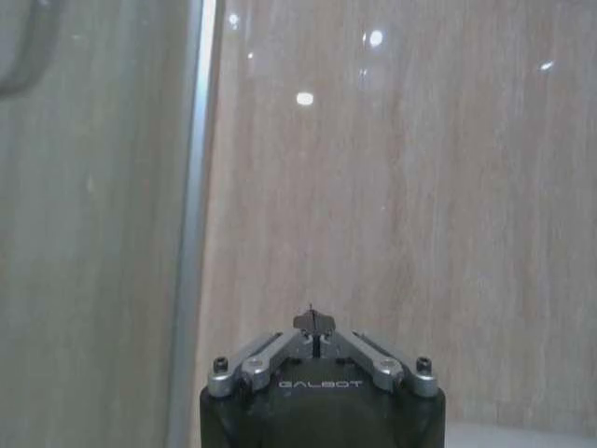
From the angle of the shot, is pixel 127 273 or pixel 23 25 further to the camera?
pixel 23 25

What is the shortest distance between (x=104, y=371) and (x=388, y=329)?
18.68 inches

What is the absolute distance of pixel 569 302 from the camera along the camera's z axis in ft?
1.903

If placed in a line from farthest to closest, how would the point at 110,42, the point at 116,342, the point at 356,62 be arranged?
the point at 356,62 > the point at 110,42 > the point at 116,342

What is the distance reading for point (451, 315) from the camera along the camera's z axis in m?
0.577

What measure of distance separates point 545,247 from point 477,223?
13.8 cm

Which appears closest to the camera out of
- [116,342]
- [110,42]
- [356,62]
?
[116,342]

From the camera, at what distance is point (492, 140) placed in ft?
1.946

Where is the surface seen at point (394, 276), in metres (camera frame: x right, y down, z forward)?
(0.178, 0.068, 0.581)

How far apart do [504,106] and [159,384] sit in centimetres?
75.7

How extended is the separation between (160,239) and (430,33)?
587 millimetres

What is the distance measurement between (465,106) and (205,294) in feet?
1.894

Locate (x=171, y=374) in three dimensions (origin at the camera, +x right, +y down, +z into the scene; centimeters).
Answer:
(-23.1, 19.5, 54.1)

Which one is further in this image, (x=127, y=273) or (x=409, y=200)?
(x=409, y=200)

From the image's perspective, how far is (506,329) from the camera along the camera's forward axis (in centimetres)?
57.7

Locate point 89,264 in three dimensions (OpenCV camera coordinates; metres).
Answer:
(-0.344, 0.043, 0.492)

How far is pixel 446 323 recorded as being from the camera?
22.70 inches

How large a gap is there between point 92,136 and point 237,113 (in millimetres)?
253

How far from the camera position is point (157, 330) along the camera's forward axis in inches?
19.93

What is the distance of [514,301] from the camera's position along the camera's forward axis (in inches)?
22.82

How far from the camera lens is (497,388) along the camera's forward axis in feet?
1.869

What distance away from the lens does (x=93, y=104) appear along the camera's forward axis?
51.5 centimetres

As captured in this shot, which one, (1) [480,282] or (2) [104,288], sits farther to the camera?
(1) [480,282]
